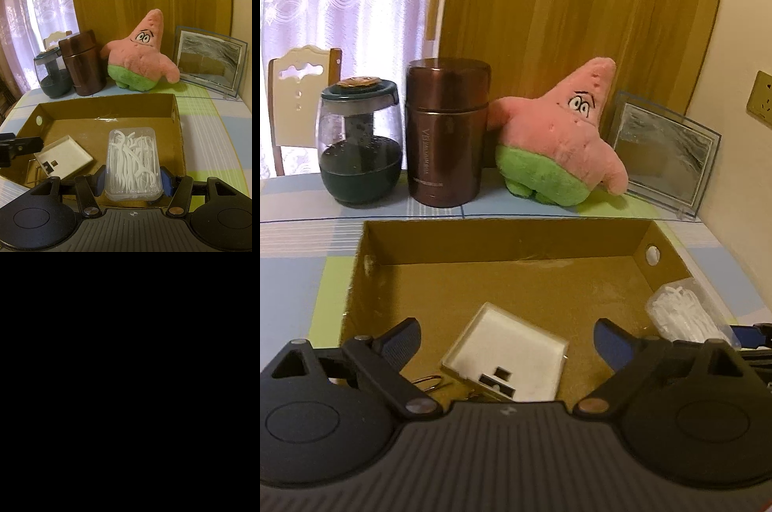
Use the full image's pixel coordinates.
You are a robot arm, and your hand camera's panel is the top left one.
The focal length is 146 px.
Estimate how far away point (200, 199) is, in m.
0.181
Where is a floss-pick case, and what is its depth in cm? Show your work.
Pixel: (133, 165)
Edges: (106, 164), (159, 163)
Apparent size = √((159 - 106)² + (164 - 163)²) = 53 px
Real size ≈ 5.0 cm
Distance = focal length · real size / apparent size = 146 · 5.0 / 53 = 13.8 cm
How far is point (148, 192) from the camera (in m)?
0.115
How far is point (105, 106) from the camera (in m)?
0.313
